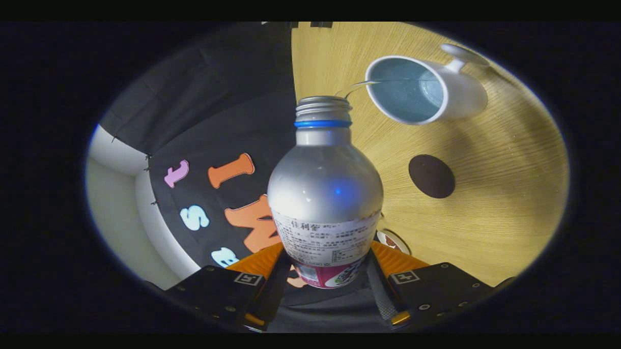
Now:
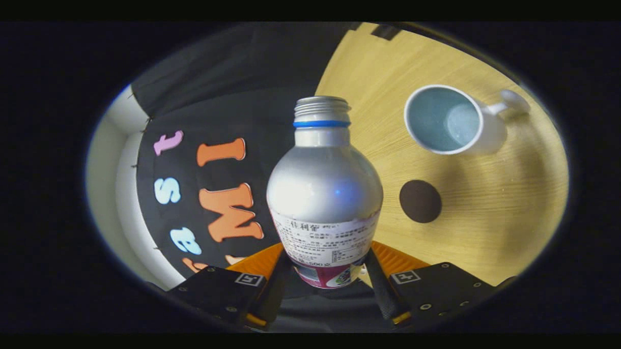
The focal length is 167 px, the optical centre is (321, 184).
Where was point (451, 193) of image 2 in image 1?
[459, 161]
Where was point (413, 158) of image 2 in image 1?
[408, 135]
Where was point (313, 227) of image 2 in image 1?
moved
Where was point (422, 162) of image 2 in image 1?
[417, 135]
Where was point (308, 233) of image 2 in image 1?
moved
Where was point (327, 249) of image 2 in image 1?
moved
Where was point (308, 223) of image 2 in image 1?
moved
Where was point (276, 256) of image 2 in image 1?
on the gripper
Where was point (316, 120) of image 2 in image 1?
moved
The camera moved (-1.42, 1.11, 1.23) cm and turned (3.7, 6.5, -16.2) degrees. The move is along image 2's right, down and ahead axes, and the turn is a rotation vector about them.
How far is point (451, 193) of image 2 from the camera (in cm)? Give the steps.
In image 1: (459, 161)
Lens distortion: too large to triangulate
Estimated depth ≈ 15.1 cm
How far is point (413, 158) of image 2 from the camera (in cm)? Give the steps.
In image 1: (408, 135)
Lens distortion: too large to triangulate
Estimated depth ≈ 19.9 cm
